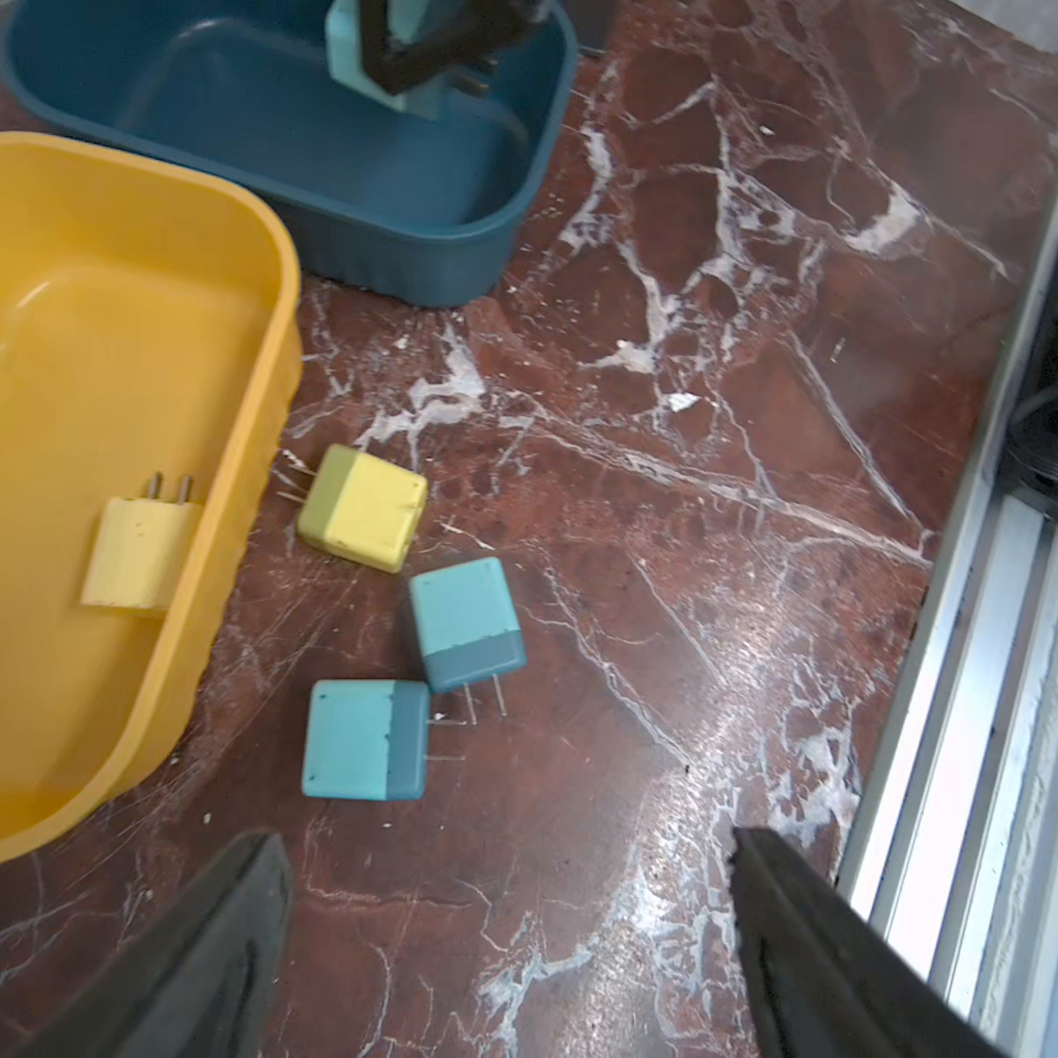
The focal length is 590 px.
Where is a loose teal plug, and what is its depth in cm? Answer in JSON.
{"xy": [463, 622], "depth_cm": 24.4}
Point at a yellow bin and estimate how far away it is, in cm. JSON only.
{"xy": [249, 227], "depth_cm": 25.4}
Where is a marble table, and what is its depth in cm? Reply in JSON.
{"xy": [713, 476], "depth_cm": 30.4}
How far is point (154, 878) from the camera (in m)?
0.229
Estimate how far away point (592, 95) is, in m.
0.373
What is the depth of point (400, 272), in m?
0.282
